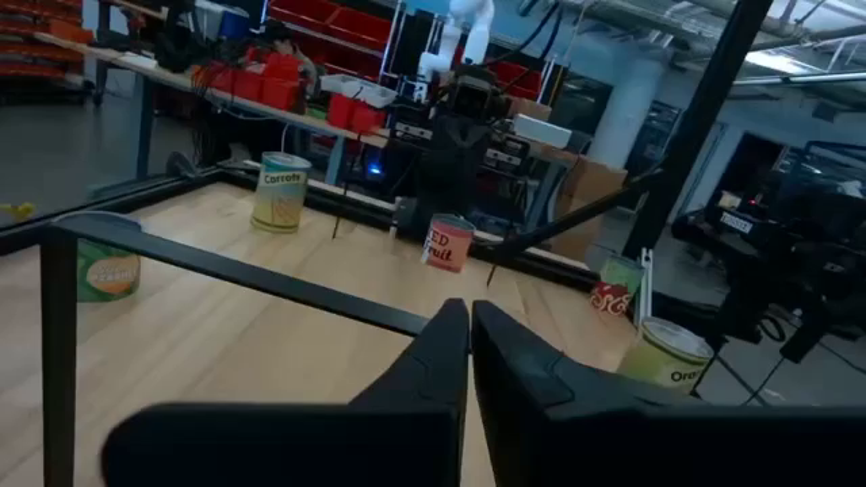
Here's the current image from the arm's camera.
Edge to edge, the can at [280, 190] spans 0.06 m.
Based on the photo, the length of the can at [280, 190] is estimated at 0.11 m.
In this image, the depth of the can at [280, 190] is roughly 0.60 m.
